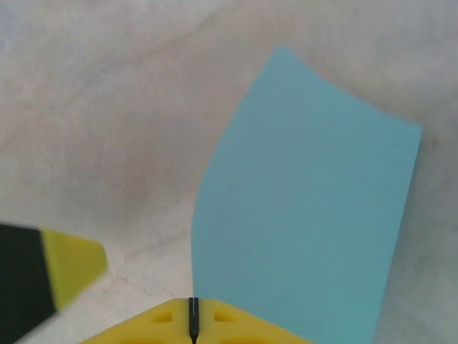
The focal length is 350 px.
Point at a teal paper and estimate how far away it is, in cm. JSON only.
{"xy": [299, 206], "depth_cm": 22.5}
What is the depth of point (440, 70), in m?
0.197
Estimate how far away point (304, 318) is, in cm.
20.7
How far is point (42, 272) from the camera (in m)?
0.145
